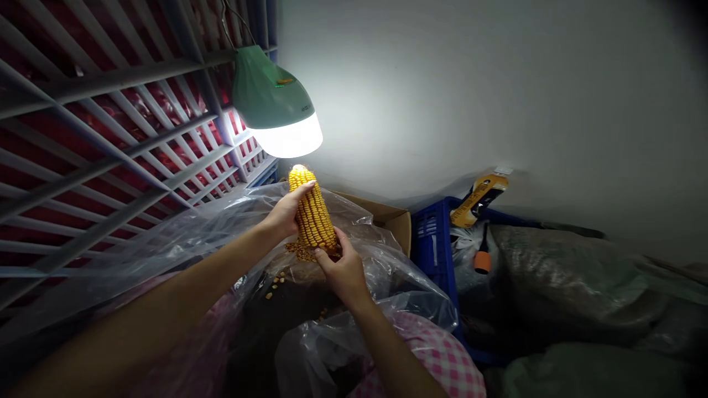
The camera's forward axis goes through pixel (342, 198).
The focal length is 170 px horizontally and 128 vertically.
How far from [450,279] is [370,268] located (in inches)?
6.86

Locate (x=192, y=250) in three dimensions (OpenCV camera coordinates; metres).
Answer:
(-0.191, 0.088, 0.221)

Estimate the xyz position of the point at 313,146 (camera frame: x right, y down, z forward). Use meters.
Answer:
(-0.045, -0.108, 0.273)

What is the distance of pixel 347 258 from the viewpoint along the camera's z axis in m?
0.24

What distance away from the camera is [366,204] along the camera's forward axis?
1.906 ft

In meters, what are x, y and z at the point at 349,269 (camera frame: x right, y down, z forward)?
(0.010, 0.127, 0.232)

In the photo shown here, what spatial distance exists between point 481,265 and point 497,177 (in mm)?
278

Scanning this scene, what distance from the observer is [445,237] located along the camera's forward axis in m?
0.44

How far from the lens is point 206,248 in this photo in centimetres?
23.4

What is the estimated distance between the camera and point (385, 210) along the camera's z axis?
0.60 meters

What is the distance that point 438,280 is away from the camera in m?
0.40

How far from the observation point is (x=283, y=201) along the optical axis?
0.26 meters

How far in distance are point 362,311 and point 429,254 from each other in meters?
0.35

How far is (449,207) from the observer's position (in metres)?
0.53

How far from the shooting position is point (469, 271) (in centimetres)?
42.3

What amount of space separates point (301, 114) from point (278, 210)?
16.8 cm
